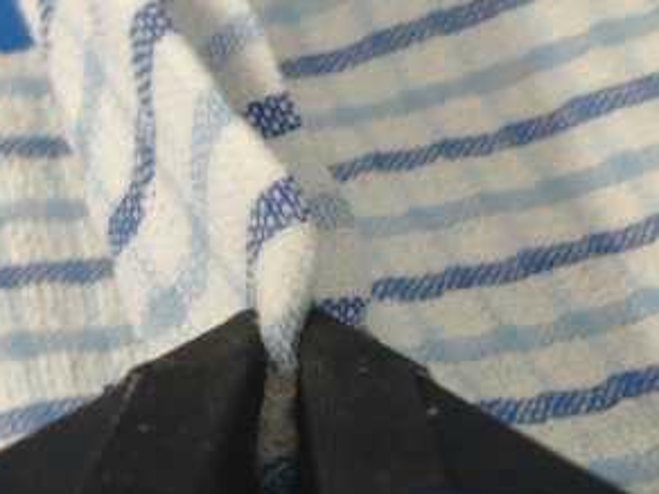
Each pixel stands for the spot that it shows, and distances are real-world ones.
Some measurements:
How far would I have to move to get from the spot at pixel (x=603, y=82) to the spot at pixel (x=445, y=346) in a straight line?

2.2 in

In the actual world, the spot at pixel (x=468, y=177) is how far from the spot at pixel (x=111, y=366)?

2.8 in

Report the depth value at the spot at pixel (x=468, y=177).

10.1 in

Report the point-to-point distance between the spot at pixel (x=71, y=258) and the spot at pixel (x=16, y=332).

0.7 in

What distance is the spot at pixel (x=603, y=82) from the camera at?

10.2 in

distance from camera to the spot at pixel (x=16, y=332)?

9.9 in

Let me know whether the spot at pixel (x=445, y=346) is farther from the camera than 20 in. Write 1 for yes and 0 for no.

0

